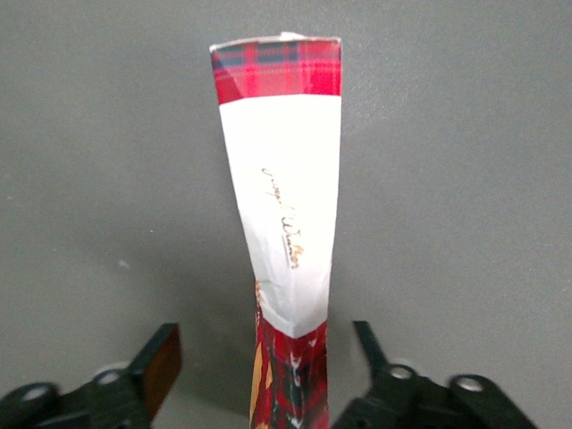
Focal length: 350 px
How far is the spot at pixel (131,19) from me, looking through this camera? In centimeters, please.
roughly 20.2cm
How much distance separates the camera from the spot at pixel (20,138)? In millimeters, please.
roughly 214mm
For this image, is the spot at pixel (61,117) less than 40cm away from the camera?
yep
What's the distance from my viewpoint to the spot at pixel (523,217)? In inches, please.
roughly 8.3in
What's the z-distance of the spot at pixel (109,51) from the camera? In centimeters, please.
roughly 20.5cm
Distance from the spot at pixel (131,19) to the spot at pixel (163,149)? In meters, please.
roughly 0.077m
